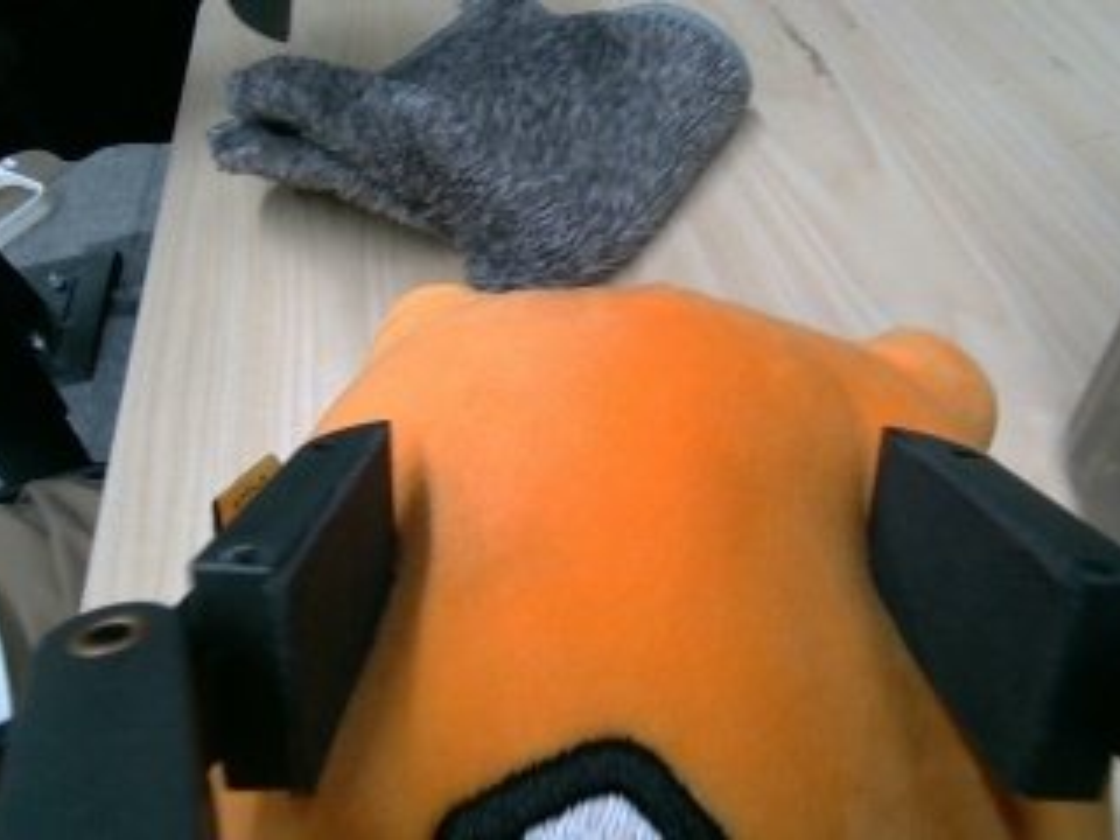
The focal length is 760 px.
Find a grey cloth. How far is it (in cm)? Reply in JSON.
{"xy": [516, 162], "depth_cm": 22.4}
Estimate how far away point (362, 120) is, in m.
0.219
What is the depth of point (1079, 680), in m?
0.064
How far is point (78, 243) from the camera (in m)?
1.378
